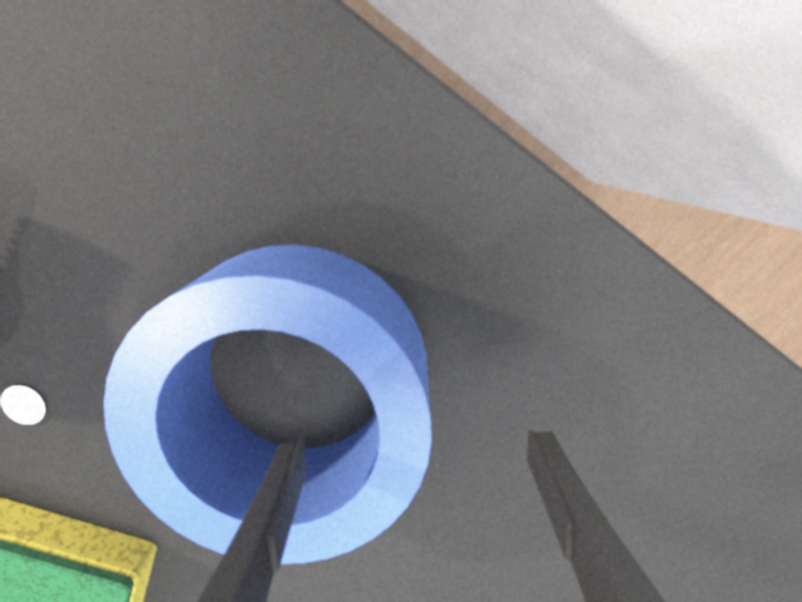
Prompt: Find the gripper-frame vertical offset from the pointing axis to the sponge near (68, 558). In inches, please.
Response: 3.3 inches down.

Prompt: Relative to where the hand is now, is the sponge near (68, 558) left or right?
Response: Left.

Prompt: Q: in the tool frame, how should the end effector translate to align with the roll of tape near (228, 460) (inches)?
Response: 2.9 inches left and 1.1 inches down.

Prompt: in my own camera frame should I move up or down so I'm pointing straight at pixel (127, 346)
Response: Up.

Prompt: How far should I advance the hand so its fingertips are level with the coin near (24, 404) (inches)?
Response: 2.3 inches.

